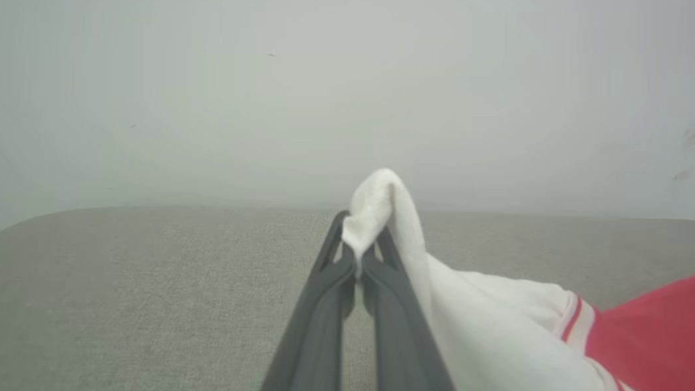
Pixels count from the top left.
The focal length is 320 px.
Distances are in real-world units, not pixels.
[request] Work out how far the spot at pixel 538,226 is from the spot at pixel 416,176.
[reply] The spot at pixel 538,226 and the spot at pixel 416,176 are 8.8 inches apart.
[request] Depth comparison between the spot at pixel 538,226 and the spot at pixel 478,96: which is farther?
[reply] Of the spot at pixel 538,226 and the spot at pixel 478,96, the one with the larger depth is the spot at pixel 478,96.
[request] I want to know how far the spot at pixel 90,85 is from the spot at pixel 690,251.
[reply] Taking depth into account, the spot at pixel 90,85 and the spot at pixel 690,251 are 34.0 inches apart.
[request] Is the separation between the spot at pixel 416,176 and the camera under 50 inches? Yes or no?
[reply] Yes
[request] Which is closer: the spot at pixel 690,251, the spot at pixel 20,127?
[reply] Between the spot at pixel 690,251 and the spot at pixel 20,127, the lens is nearest to the spot at pixel 690,251.
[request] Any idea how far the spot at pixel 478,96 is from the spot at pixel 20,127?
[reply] Taking depth into account, the spot at pixel 478,96 and the spot at pixel 20,127 are 28.2 inches apart.
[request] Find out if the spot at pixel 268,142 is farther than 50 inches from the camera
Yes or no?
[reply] No
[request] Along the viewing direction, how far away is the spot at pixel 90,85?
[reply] From the look of it, the spot at pixel 90,85 is 18.8 inches from the camera.
